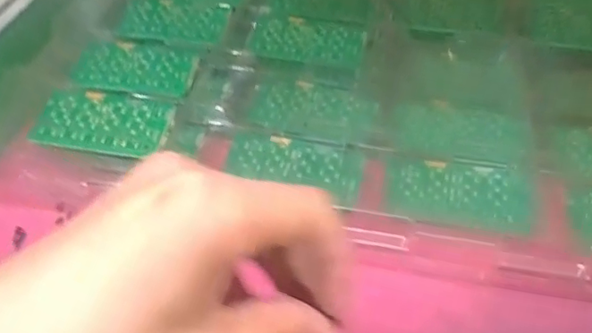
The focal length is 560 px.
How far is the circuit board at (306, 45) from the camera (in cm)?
47.1
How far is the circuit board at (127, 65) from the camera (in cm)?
43.2
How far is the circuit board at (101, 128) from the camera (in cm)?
38.8
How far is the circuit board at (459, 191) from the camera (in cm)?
36.6
